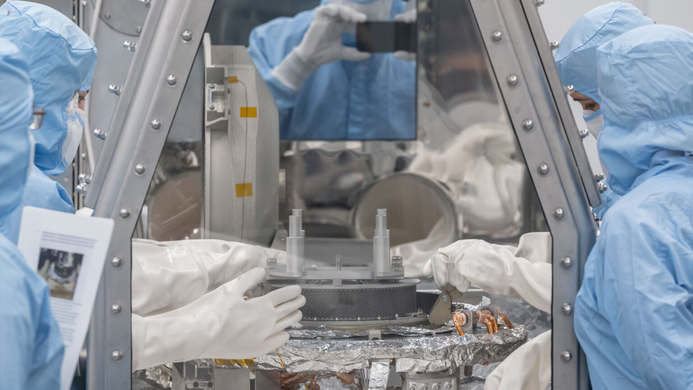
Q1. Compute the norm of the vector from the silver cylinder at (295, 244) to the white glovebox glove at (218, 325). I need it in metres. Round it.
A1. It comes to 0.31 metres.

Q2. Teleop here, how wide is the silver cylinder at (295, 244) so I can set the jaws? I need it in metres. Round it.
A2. About 0.03 metres.

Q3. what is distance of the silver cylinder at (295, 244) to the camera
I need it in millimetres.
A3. The depth is 1839 millimetres.

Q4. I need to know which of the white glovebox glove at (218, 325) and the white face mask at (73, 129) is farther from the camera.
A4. It would be the white face mask.

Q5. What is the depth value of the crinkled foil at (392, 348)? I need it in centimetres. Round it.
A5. Looks like 163 centimetres.

